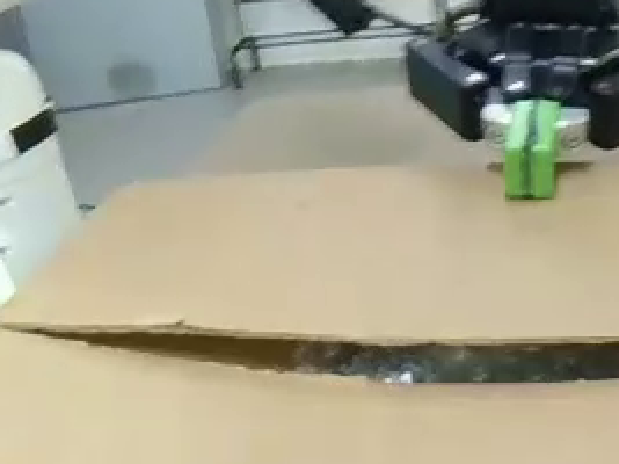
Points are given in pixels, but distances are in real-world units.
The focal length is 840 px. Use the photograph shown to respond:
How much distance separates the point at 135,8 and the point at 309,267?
3.898 m

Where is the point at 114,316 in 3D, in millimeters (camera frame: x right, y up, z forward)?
(-62, -26, 258)

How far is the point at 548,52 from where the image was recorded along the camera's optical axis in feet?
1.122

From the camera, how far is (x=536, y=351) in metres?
0.227

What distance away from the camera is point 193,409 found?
0.213 meters

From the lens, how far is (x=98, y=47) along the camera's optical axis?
401.3 cm

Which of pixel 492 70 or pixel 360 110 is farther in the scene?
pixel 360 110

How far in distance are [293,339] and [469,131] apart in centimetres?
14.1

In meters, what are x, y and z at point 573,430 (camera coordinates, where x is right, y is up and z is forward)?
(0.064, -0.047, 0.188)

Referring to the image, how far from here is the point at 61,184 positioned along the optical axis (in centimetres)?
74.7

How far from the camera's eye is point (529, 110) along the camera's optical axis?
12.00 inches

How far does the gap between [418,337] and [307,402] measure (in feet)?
0.122

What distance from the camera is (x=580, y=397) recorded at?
0.653ft

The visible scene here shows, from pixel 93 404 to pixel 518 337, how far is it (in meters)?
0.119

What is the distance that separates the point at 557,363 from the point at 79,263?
0.173 m

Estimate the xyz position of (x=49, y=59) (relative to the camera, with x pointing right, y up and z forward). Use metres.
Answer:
(-1.323, 0.907, 4.062)

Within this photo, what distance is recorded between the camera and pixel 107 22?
12.956ft

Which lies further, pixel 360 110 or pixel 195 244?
pixel 360 110

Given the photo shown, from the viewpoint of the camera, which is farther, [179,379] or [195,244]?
[195,244]

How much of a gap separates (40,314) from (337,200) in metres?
0.120

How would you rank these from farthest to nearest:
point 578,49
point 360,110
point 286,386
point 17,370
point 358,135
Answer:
point 360,110, point 358,135, point 578,49, point 17,370, point 286,386

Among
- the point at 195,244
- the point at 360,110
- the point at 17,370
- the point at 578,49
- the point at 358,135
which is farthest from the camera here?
the point at 360,110

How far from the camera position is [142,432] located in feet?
0.675
